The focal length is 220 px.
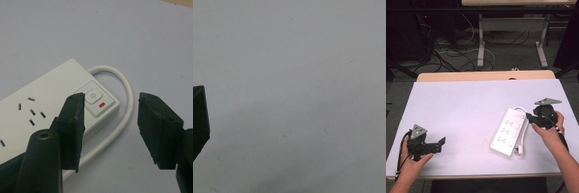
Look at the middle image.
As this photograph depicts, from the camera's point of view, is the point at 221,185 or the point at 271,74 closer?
the point at 221,185

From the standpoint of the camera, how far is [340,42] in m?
0.208

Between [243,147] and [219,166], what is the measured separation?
19 mm

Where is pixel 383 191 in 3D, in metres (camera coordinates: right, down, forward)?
(0.059, 0.059, 0.133)

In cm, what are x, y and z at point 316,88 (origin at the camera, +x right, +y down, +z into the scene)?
(2.2, -0.7, 17.5)

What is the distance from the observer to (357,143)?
0.150m

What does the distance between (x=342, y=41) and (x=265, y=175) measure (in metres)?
0.144

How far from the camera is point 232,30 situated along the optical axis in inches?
8.28

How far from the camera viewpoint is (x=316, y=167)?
140 mm

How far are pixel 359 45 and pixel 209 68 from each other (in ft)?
0.463

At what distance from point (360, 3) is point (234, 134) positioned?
206 millimetres

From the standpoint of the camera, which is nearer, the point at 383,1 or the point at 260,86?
the point at 260,86

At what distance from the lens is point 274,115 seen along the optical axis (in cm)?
16.0

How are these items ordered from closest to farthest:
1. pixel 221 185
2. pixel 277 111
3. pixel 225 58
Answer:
pixel 221 185, pixel 277 111, pixel 225 58

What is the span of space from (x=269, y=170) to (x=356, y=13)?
0.632 ft

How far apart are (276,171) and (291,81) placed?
0.073 m

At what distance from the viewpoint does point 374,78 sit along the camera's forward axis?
0.604 feet

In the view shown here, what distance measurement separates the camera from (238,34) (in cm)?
20.8

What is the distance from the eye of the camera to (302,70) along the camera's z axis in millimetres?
186

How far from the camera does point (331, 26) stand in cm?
22.1

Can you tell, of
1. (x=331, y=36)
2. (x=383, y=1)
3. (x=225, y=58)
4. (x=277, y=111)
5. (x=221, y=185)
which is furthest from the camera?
(x=383, y=1)

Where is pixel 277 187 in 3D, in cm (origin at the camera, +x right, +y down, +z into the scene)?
(-0.7, 5.6, 13.2)
